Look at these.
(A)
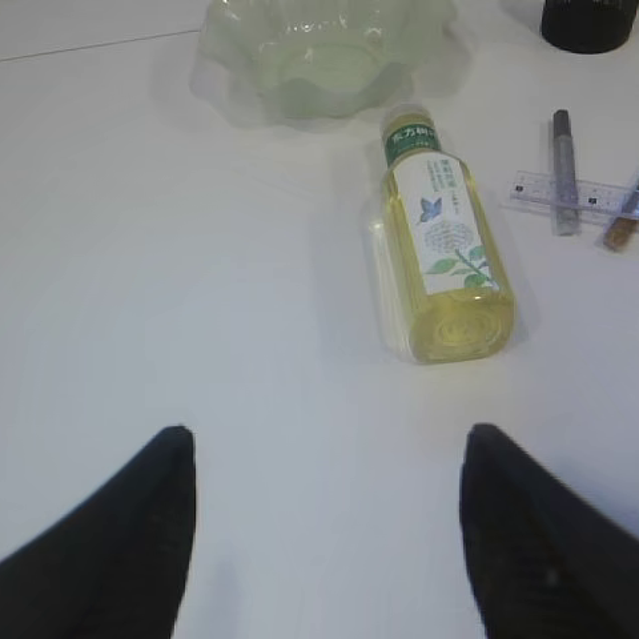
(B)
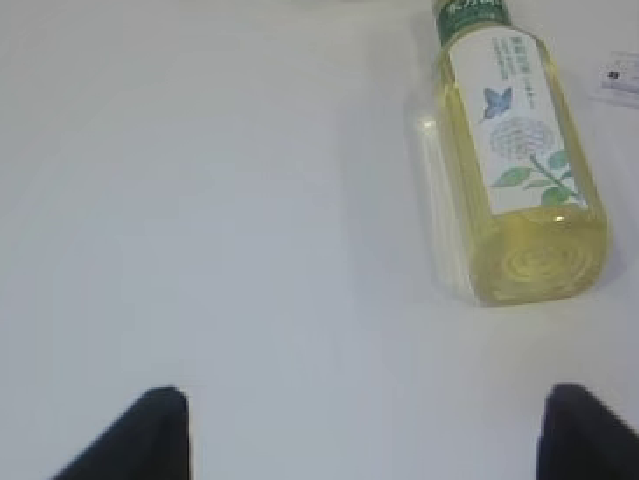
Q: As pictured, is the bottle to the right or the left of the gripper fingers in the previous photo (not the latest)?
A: right
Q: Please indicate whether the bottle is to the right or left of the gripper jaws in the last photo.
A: right
